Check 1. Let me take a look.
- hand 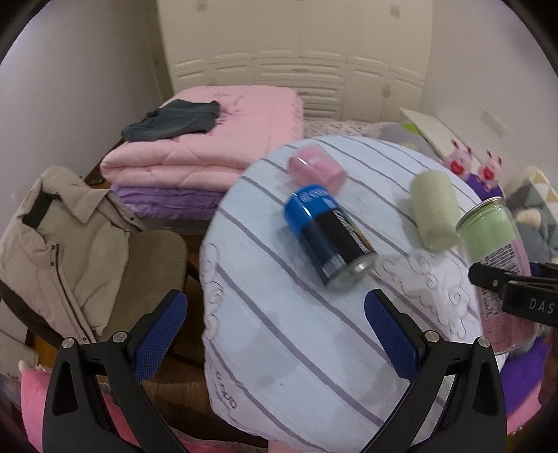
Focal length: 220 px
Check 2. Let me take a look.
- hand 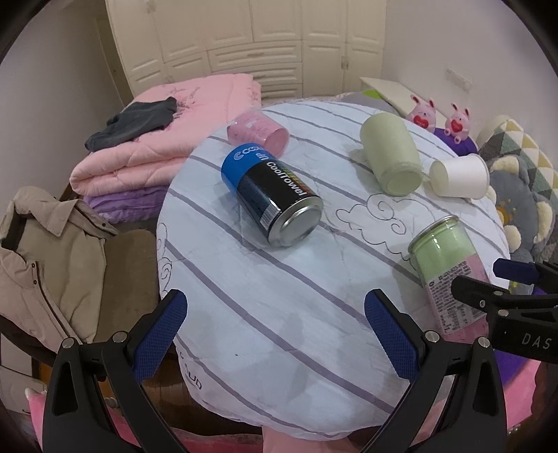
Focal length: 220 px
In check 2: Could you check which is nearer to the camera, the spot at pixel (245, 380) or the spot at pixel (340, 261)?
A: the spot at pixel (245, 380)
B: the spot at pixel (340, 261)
A

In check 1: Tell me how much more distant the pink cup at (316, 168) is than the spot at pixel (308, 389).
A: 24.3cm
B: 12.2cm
B

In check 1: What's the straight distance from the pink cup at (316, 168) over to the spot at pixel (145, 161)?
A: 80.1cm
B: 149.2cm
A

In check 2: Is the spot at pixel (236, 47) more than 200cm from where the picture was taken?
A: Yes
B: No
B

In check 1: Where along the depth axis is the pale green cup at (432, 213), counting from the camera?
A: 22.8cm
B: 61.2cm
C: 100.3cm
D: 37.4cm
A

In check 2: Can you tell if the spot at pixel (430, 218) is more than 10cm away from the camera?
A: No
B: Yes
B

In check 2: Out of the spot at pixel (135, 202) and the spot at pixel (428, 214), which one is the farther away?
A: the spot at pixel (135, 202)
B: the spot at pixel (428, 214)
A

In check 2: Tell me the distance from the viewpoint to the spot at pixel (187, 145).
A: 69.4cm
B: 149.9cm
A

